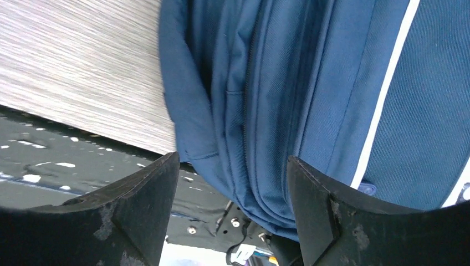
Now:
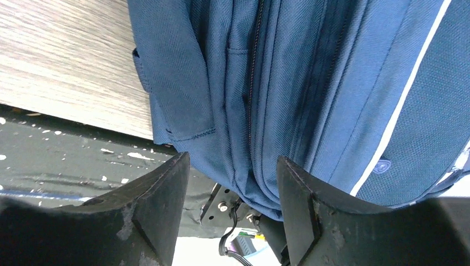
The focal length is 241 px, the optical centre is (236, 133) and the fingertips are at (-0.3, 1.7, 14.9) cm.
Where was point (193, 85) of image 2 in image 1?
[201, 117]
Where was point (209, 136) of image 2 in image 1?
[215, 156]
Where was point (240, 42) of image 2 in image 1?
[235, 86]
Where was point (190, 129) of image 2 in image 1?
[201, 150]
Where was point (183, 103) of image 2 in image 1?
[195, 130]
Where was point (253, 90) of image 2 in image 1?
[246, 120]
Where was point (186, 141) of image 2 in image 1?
[200, 160]
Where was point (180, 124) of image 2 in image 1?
[194, 146]
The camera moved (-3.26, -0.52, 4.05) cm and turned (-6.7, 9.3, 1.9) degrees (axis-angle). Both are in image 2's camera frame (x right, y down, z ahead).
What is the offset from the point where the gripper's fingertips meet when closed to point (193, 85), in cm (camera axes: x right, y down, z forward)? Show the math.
Match in image 1: (201, 117)
Lens distortion: small
Without the rotation = (201, 117) rotated by (6.7, -9.3, -1.9) degrees = (158, 89)
Disparity in x = 158 − 193 = -35 px
Pixels from centre = 158 − 236 = -78 px
Depth = (focal length × move right − pixels from centre × move ahead) / disparity = (241 × (-3.26) − (-78) × 4.05) / (-35) = (-785.66 − (-315.9)) / (-35) = -469.76 / (-35) = 13.4 cm
Right of the camera = (x − centre x) × depth / focal length = (193 − 236) × 13.4 / 241 = -2.4 cm
Down from the camera = (y − centre y) × depth / focal length = (85 − 133) × 13.4 / 241 = -2.7 cm
Offset = (right, down, depth) − fingertips = (-2.4, -2.7, 13.4) − (-0.3, 1.7, 14.9) = (-2.1, -4.4, -1.5) cm
Would the fingertips close on that exact spot? no
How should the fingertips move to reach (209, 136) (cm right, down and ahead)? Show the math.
Match in image 1: (215, 156)
Lens distortion: small
Without the rotation = (215, 156) rotated by (6.7, -9.3, -1.9) degrees = (175, 129)
Disparity in x = 175 − 209 = -34 px
Pixels from centre = 175 − 236 = -61 px
Depth = (focal length × move right − pixels from centre × move ahead) / disparity = (241 × (-3.26) − (-61) × 4.05) / (-34) = (-785.66 − (-247.05)) / (-34) = -538.61 / (-34) = 15.8 cm
Right of the camera = (x − centre x) × depth / focal length = (209 − 236) × 15.8 / 241 = -1.8 cm
Down from the camera = (y − centre y) × depth / focal length = (136 − 133) × 15.8 / 241 = 0.2 cm
Offset = (right, down, depth) − fingertips = (-1.8, 0.2, 15.8) − (-0.3, 1.7, 14.9) = (-1.5, -1.5, 0.9) cm
Would the fingertips close on that exact spot? no
